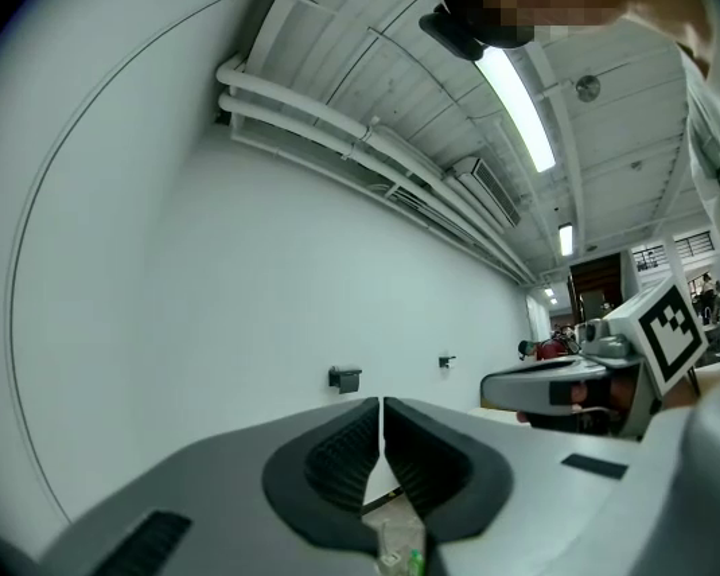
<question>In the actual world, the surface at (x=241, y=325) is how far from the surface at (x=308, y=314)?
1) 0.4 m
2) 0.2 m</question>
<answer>1</answer>
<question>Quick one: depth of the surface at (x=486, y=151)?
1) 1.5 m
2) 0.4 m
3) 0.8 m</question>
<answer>1</answer>
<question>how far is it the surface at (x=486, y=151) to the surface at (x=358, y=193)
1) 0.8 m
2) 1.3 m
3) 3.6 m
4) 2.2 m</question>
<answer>2</answer>
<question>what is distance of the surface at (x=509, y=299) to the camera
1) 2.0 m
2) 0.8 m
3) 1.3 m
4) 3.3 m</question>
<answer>4</answer>
